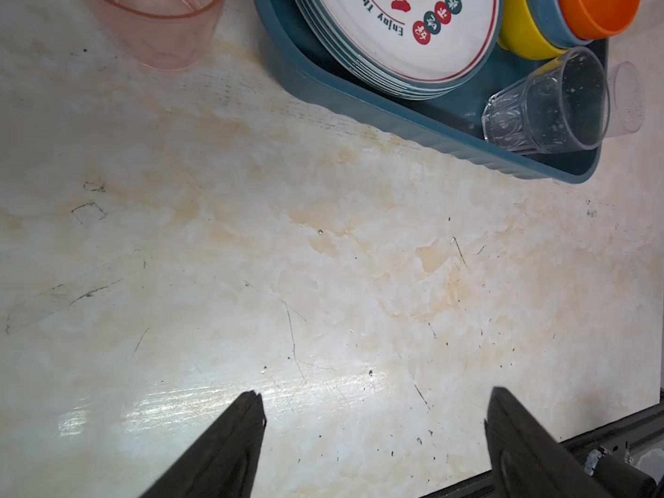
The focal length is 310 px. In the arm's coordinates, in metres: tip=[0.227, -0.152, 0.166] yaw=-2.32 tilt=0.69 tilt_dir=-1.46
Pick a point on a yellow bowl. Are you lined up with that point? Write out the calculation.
Yellow bowl: at (523, 40)
Going straight down, the gripper lands at: (266, 311)
Error right in the image: about 0.232 m
Error up in the image: about 0.235 m
Image right, in the arm's axes = (cos(yaw), sin(yaw)) = (cos(-2.32), sin(-2.32)) = (-0.681, -0.732)
Image up, in the arm's axes = (-sin(yaw), cos(yaw)) = (0.732, -0.681)
Move = error right * image right + error up * image up = 0.232 * (-0.681, -0.732) + 0.235 * (0.732, -0.681) = (0.014, -0.330) m
Target = tip + move = (0.227, -0.152) + (0.014, -0.330) = (0.241, -0.482) m
Distance to move = sqrt(0.014^2 + (-0.330)^2) = 0.330 m
Lined up (within 0.02 m)? 0.330 >= 0.02, so no
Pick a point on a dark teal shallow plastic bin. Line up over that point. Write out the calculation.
Dark teal shallow plastic bin: at (300, 64)
Going straight down, the gripper lands at: (266, 311)
Error right in the image: about 0.002 m
Error up in the image: about 0.139 m
Image right, in the arm's axes = (cos(yaw), sin(yaw)) = (cos(-2.32), sin(-2.32)) = (-0.681, -0.732)
Image up, in the arm's axes = (-sin(yaw), cos(yaw)) = (0.732, -0.681)
Move = error right * image right + error up * image up = 0.002 * (-0.681, -0.732) + 0.139 * (0.732, -0.681) = (0.100, -0.096) m
Target = tip + move = (0.227, -0.152) + (0.100, -0.096) = (0.327, -0.248) m
Distance to move = sqrt(0.100^2 + (-0.096)^2) = 0.139 m
Lined up to begin with (within 0.02 m)? 0.139 >= 0.02, so no
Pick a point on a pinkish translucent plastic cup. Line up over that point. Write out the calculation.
Pinkish translucent plastic cup: at (182, 0)
Going straight down, the gripper lands at: (266, 311)
Error right in the image: about -0.059 m
Error up in the image: about 0.198 m
Image right, in the arm's axes = (cos(yaw), sin(yaw)) = (cos(-2.32), sin(-2.32)) = (-0.681, -0.732)
Image up, in the arm's axes = (-sin(yaw), cos(yaw)) = (0.732, -0.681)
Move = error right * image right + error up * image up = -0.059 * (-0.681, -0.732) + 0.198 * (0.732, -0.681) = (0.185, -0.092) m
Target = tip + move = (0.227, -0.152) + (0.185, -0.092) = (0.412, -0.244) m
Distance to move = sqrt(0.185^2 + (-0.092)^2) = 0.207 m
Lined up to begin with (within 0.02 m)? 0.207 >= 0.02, so no
